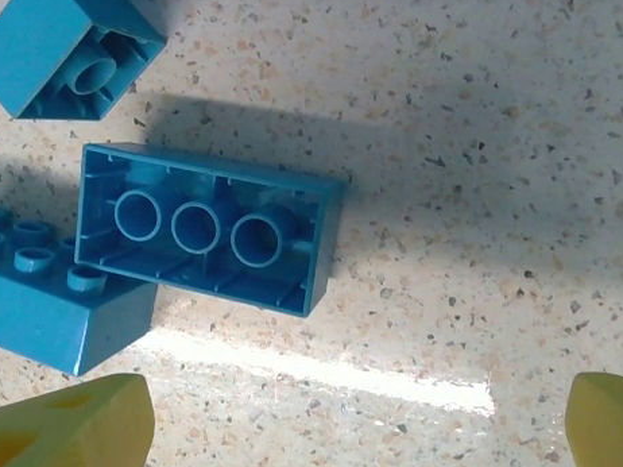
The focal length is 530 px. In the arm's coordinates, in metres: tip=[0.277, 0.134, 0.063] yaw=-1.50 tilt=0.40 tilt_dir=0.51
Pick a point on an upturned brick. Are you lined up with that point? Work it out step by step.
Upturned brick: pixel (205, 228)
Going straight down, the gripper lands at: (392, 310)
Error right in the picture ≈ -0.045 m
Error up in the picture ≈ 0.024 m
Picture right, in the arm's axes = (cos(yaw), sin(yaw)) = (cos(-1.50), sin(-1.50)) = (0.071, -0.997)
Picture up, in the arm's axes = (-sin(yaw), cos(yaw)) = (0.997, 0.071)
Move = error right · picture right + error up · picture up = -0.045 · (0.071, -0.997) + 0.024 · (0.997, 0.071) = (0.021, 0.047) m
Target = tip + move = (0.277, 0.134) + (0.021, 0.047) = (0.298, 0.181) m
Length of the move = √(0.021² + 0.047²) = 0.051 m
Lined up (within 0.02 m)? 0.051 ≥ 0.02, so no
